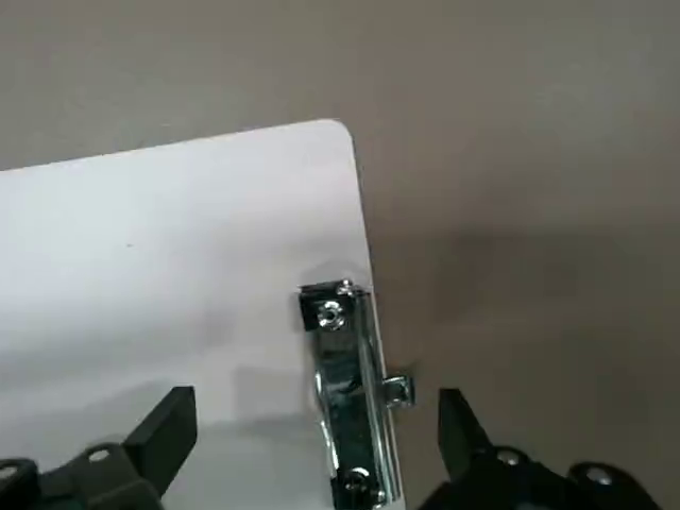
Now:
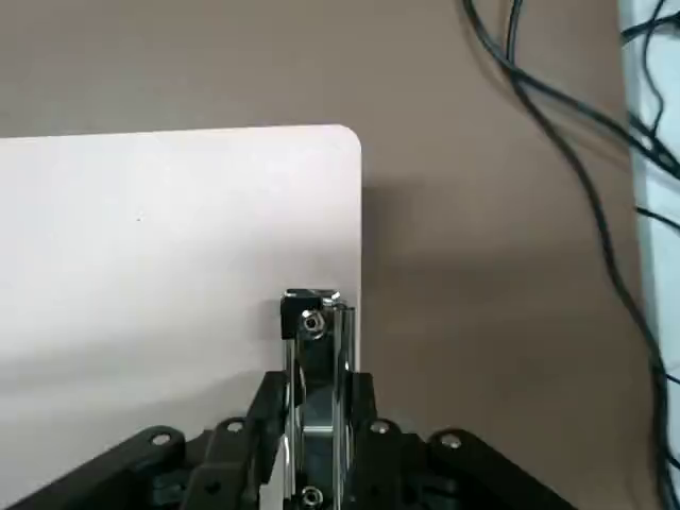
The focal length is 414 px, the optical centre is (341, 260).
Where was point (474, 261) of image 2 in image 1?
[650, 255]
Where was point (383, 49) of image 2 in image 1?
out of view
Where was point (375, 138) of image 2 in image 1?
[493, 42]
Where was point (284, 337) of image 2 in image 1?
moved
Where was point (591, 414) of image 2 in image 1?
out of view
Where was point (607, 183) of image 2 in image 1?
out of view
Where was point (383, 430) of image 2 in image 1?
on the gripper
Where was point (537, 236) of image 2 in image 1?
out of view
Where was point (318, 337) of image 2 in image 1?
moved
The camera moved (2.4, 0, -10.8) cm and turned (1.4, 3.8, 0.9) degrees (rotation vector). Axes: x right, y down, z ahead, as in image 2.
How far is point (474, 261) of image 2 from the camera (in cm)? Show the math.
Same point in image 1: (650, 255)
Lens distortion: small
Corrected for the turn = (650, 255) rotated by (-1.4, -3.8, -0.9) degrees = (609, 261)
Disparity in x = 609 - 474 = 135 px
Pixels from centre = 609 - 341 = 268 px
Depth = (focal length * move right - pixels from centre * move ahead) / disparity = (414 * 2.4 - 268 * (-10.8)) / 135 = (993.6 - (-2894.4)) / 135 = 3888 / 135 = 28.8 cm
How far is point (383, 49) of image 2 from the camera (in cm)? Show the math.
Same point in image 1: out of view, so can't triangulate
Estimated depth ≈ 26.4 cm
